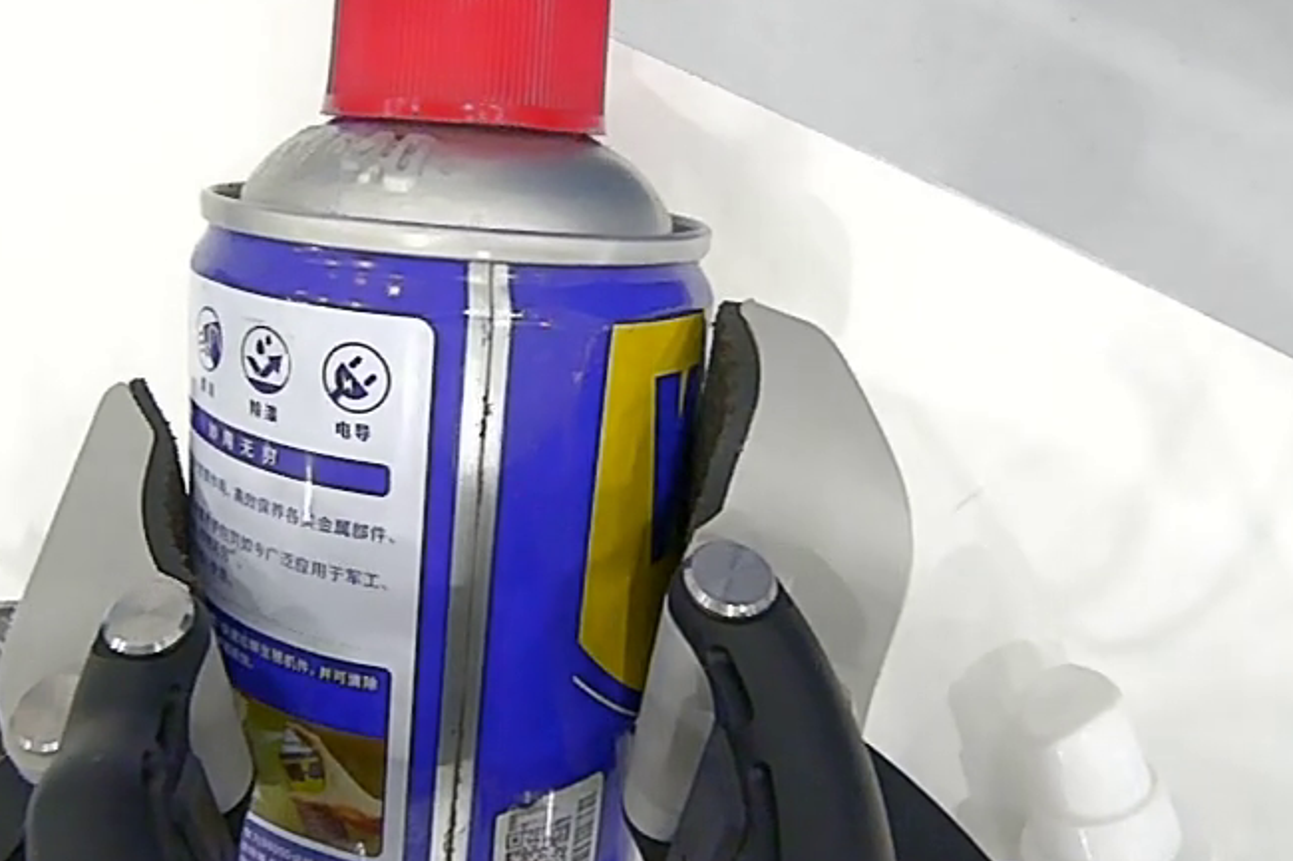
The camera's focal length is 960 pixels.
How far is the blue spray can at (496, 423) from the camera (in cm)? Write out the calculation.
Physical span ≈ 5.3 cm
Opposite edges: (189, 404), (687, 435)
Apparent span = √((687 - 189)² + (435 - 404)²) = 499 px
Depth = focal length · physical span / apparent span = 960 · 5.3 / 499 = 10.2 cm
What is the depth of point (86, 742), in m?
0.08
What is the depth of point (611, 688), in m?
0.10
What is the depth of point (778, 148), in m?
0.14
